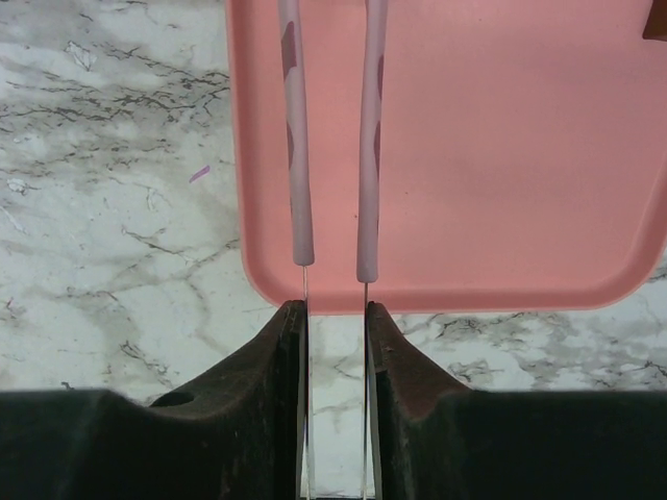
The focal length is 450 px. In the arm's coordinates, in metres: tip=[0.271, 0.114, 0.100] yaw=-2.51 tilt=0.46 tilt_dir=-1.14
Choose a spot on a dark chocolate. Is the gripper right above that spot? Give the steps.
Dark chocolate: at (665, 28)
Where the gripper would land: (327, 221)
Offset right in the image ≈ 0.146 m
Offset up in the image ≈ 0.086 m
Image right, in the arm's axes = (cos(yaw), sin(yaw)) = (cos(-2.51), sin(-2.51)) = (-0.807, -0.590)
Image up, in the arm's axes = (-sin(yaw), cos(yaw)) = (0.590, -0.807)
Move = offset right × image right + offset up × image up = 0.146 × (-0.807, -0.590) + 0.086 × (0.590, -0.807) = (-0.067, -0.156) m
New position = tip + move = (0.271, 0.114) + (-0.067, -0.156) = (0.204, -0.042) m
Distance to move = √((-0.067)² + (-0.156)²) = 0.170 m
Lined up (within 0.02 m)? 0.170 ≥ 0.02, so no
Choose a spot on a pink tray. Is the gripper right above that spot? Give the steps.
Pink tray: at (548, 117)
Where the gripper would land: (327, 221)
Offset right in the image ≈ 0.106 m
Offset up in the image ≈ 0.049 m
Image right, in the arm's axes = (cos(yaw), sin(yaw)) = (cos(-2.51), sin(-2.51)) = (-0.807, -0.590)
Image up, in the arm's axes = (-sin(yaw), cos(yaw)) = (0.590, -0.807)
Move = offset right × image right + offset up × image up = 0.106 × (-0.807, -0.590) + 0.049 × (0.590, -0.807) = (-0.057, -0.102) m
New position = tip + move = (0.271, 0.114) + (-0.057, -0.102) = (0.214, 0.012) m
Distance to move = √((-0.057)² + (-0.102)²) = 0.117 m
Lined up (within 0.02 m)? 0.117 ≥ 0.02, so no
